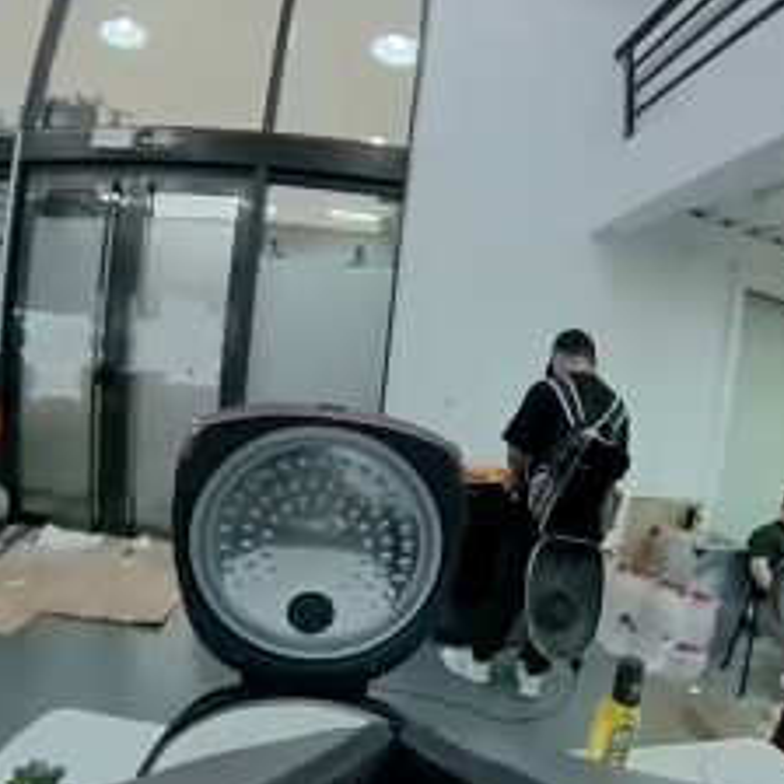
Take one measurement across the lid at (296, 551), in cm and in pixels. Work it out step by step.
Physical size ≈ 25.9 cm
Opposite edges: (173, 551), (456, 551)
Size in the image = 456 - 173 = 283 px
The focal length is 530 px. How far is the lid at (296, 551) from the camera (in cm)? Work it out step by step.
Distance = focal length · physical size / size in the image = 530 · 25.9 / 283 = 48.5 cm
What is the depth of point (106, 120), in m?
2.84
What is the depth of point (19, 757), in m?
0.53
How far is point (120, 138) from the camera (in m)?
2.82
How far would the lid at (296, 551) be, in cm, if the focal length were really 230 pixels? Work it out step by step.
Distance = focal length · physical size / size in the image = 230 · 25.9 / 283 = 21.0 cm
